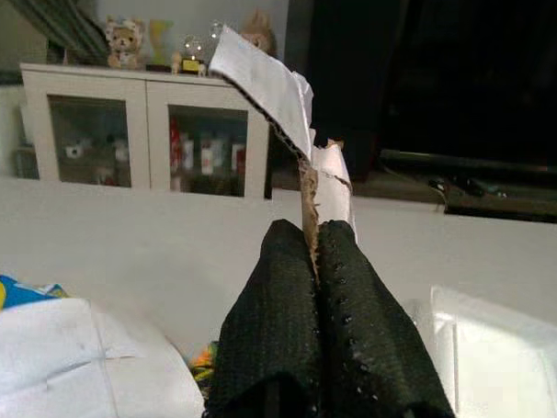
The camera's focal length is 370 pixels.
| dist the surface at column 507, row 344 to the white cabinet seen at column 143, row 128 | 1078mm |
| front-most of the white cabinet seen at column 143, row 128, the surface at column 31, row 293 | The surface at column 31, row 293 |
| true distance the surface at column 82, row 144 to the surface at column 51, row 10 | 466mm |
